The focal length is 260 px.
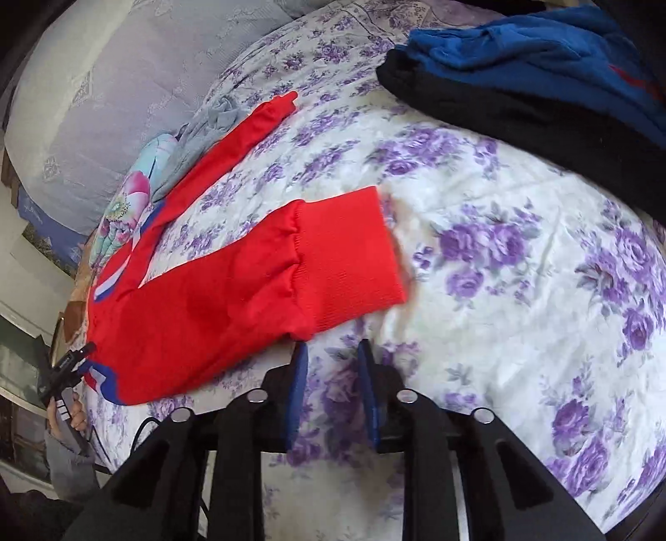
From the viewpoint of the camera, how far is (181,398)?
16.4 cm

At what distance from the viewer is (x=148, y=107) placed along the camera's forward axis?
561mm

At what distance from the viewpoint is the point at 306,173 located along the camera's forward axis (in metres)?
0.209

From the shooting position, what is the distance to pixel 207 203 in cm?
31.4

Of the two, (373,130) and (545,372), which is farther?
(373,130)

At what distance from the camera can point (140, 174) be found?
1.868ft

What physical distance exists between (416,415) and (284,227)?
0.118 metres

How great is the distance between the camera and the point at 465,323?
91 millimetres

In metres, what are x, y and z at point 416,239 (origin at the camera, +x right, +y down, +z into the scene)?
(0.040, -0.022, 0.120)

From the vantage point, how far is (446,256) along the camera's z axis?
0.108m

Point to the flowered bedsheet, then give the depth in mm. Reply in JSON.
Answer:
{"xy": [520, 291], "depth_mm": 84}

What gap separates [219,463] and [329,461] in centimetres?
6.3

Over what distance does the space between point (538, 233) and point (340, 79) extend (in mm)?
417

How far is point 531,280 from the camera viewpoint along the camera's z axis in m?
0.083

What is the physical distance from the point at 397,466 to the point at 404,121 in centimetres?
23.6

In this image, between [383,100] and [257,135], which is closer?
[383,100]

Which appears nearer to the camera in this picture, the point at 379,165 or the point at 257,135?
the point at 379,165

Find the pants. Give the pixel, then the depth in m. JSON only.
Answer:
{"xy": [200, 316], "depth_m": 0.167}

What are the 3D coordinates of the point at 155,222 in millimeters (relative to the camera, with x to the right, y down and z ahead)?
(-318, -110, 364)
